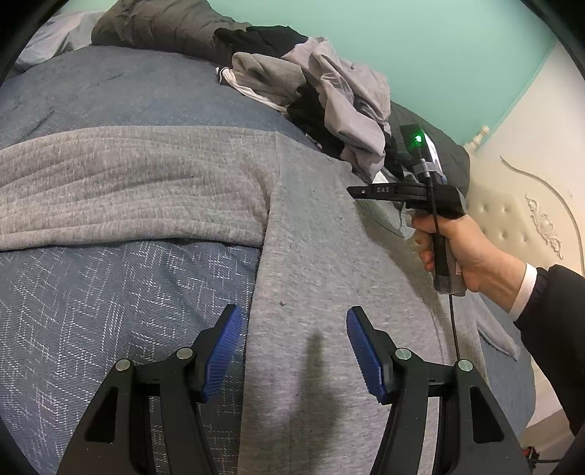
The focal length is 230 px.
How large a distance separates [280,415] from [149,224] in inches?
5.58

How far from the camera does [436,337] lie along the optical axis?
0.697 feet

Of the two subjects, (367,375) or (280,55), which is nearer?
(367,375)

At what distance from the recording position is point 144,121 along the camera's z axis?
0.196m

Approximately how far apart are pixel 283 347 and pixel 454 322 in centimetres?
26.3

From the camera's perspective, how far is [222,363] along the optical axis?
8.1 centimetres

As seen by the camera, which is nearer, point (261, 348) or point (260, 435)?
point (260, 435)

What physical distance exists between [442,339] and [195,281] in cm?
27.3

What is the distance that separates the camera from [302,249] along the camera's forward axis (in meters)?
0.178

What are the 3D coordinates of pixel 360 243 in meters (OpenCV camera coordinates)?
(0.075, -0.007, 0.246)

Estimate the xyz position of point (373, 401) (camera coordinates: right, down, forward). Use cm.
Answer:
(5.9, 11.3, 13.2)

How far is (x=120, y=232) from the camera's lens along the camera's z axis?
111 millimetres

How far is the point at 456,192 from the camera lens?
18.9 cm

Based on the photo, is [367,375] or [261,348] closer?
[367,375]

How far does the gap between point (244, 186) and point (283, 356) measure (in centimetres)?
14.8

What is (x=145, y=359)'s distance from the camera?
89mm

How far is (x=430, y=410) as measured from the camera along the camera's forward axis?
15.0 cm
